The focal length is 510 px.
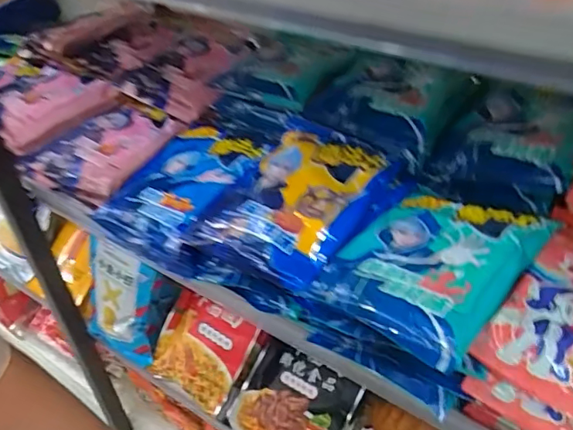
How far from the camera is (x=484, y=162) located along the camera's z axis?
430mm

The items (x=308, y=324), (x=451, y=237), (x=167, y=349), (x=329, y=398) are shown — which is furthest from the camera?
(x=167, y=349)

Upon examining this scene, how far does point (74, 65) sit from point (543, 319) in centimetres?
64.1

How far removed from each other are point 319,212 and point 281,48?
11.71 inches

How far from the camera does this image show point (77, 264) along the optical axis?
0.907 metres

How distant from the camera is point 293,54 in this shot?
602mm

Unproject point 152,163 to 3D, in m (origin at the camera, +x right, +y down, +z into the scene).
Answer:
(-0.142, -0.055, 0.545)

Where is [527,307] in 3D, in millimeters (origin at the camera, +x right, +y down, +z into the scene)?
(153, 59, 320)

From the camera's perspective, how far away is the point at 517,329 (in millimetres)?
311

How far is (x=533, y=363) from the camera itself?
29.9 centimetres

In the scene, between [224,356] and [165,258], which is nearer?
[165,258]

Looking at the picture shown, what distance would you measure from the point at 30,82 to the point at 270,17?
0.492m

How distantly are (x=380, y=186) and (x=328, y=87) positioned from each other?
0.465ft

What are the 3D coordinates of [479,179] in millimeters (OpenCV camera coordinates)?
(166, -30, 433)

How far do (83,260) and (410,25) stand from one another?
78.8 centimetres

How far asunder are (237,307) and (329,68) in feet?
0.894

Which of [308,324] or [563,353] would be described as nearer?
[563,353]

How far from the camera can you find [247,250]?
0.423m

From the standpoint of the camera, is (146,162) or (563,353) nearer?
(563,353)

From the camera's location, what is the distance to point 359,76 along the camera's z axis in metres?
0.518

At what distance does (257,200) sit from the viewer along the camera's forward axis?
1.465 feet

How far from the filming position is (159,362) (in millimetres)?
785

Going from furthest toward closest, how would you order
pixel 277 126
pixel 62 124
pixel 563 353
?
pixel 62 124 → pixel 277 126 → pixel 563 353
